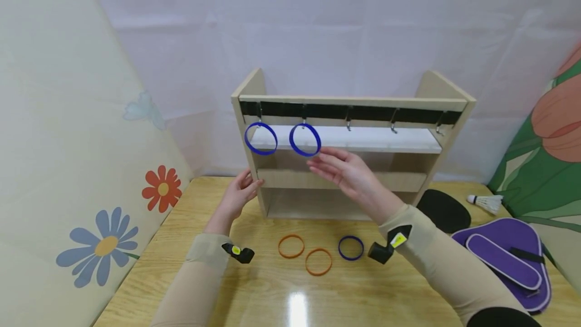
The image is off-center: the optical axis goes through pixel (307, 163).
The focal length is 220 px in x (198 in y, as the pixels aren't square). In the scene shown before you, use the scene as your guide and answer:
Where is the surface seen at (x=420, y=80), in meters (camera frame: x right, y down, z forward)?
(0.275, -0.224, 0.537)

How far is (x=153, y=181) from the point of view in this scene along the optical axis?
23.33 inches

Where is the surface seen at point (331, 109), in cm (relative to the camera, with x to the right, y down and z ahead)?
(4.3, -10.6, 38.7)

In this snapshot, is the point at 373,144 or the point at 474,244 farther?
the point at 474,244

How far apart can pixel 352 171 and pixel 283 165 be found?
15.49 inches

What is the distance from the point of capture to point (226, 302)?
466 millimetres

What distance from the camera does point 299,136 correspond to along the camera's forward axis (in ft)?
1.49

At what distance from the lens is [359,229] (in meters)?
0.61

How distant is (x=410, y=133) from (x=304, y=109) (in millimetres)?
277

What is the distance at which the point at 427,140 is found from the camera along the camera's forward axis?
1.579ft

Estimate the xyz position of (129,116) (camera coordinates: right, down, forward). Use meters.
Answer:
(-0.422, -0.123, 0.523)

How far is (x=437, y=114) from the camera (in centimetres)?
38.7

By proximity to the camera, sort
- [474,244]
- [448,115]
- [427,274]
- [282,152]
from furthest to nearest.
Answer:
[282,152]
[474,244]
[448,115]
[427,274]

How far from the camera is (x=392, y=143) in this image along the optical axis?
0.45 metres

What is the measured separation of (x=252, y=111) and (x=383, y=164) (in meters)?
0.49

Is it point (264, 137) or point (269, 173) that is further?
point (269, 173)

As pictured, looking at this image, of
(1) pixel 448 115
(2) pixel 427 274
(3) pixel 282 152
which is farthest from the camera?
(3) pixel 282 152

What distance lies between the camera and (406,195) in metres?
0.54

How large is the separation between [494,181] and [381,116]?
1.934 feet

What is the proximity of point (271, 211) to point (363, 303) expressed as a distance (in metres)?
0.34

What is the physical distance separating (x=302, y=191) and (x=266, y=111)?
37.1cm

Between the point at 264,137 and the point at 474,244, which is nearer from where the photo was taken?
the point at 264,137

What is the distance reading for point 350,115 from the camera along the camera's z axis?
1.299 feet
